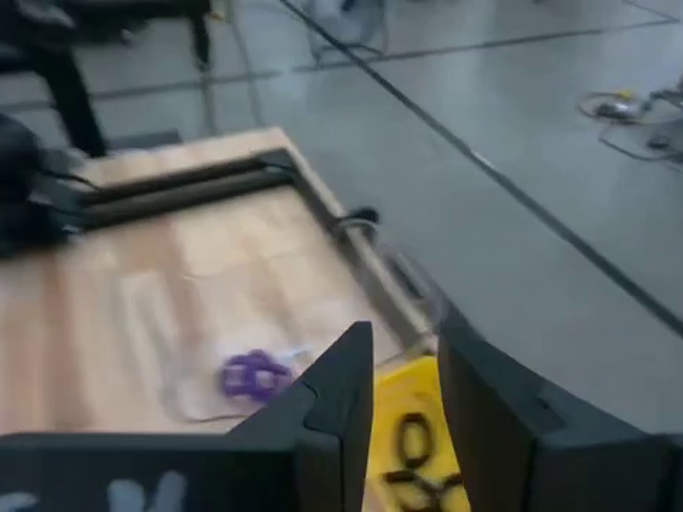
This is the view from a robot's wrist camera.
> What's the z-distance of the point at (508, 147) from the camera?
roughly 2.55 m
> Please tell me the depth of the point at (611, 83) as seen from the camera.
roughly 3.23 m
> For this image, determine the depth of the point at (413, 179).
roughly 2.27 m
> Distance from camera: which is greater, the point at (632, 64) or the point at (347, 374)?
the point at (632, 64)
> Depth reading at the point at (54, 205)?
roughly 0.60 m
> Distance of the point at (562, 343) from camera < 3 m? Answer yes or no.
yes
